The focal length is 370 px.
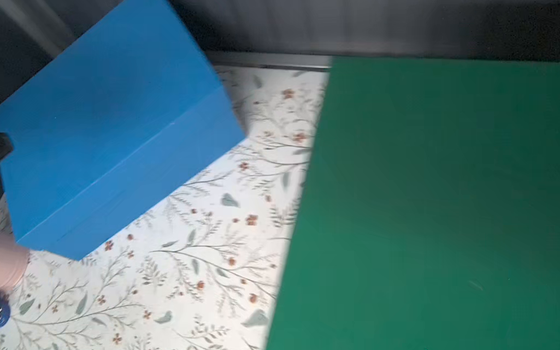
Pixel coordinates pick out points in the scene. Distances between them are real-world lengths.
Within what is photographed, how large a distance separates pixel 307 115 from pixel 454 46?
216 mm

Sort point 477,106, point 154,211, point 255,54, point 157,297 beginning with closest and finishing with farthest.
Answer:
point 477,106, point 157,297, point 154,211, point 255,54

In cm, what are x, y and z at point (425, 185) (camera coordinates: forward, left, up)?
(24.4, -8.9, -0.7)

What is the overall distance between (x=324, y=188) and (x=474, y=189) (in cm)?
8.8

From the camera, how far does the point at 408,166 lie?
251 millimetres

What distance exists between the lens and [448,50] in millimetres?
568

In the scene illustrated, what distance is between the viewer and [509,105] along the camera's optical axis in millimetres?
256

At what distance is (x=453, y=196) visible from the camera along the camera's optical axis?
23.8 cm

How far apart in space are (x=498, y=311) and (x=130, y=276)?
0.464 m

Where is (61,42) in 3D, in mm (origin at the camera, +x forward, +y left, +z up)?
(757, 471, 264)

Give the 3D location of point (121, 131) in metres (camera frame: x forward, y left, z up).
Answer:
(0.473, 0.214, 0.053)

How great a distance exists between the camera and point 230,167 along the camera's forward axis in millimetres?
557

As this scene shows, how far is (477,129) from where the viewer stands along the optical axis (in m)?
0.253

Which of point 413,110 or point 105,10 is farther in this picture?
point 105,10

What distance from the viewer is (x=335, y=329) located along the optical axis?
0.218 meters

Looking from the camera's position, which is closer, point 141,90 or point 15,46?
point 141,90

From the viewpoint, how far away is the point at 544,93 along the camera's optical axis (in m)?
0.255

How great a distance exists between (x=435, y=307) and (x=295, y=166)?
0.339 meters

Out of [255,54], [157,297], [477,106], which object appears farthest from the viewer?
[255,54]

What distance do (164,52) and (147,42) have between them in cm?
4.0

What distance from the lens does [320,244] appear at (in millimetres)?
240

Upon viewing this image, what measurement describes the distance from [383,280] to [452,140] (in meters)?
0.097

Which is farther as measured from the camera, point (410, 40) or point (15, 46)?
point (15, 46)
